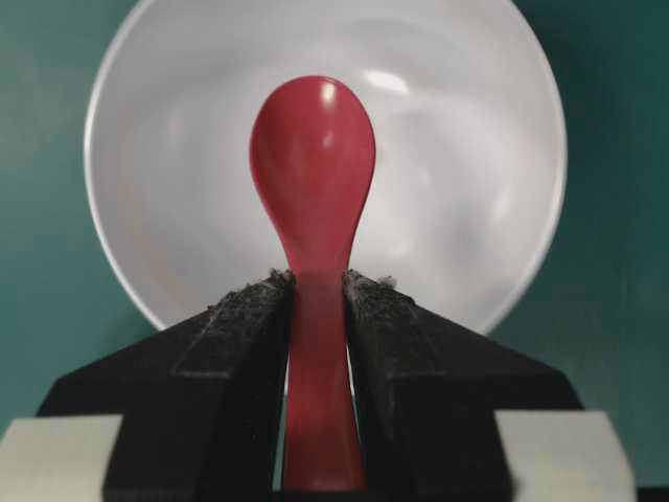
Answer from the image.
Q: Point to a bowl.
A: (187, 124)
